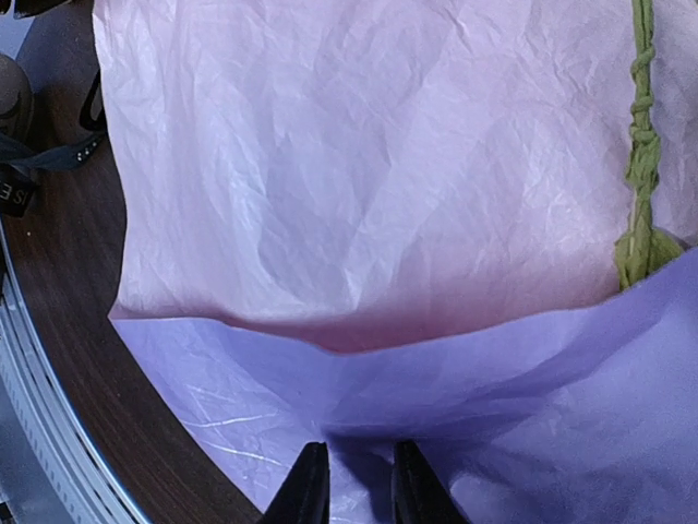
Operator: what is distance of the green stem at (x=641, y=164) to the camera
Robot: 7.2 centimeters
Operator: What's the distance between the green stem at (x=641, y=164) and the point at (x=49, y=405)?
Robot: 35.1 centimeters
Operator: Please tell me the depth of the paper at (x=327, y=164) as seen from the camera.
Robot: 10.7 centimeters
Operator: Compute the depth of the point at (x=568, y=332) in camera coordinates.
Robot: 7.8 centimeters
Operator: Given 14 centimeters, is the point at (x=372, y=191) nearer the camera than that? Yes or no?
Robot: Yes
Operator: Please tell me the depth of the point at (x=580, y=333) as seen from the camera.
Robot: 7.6 centimeters
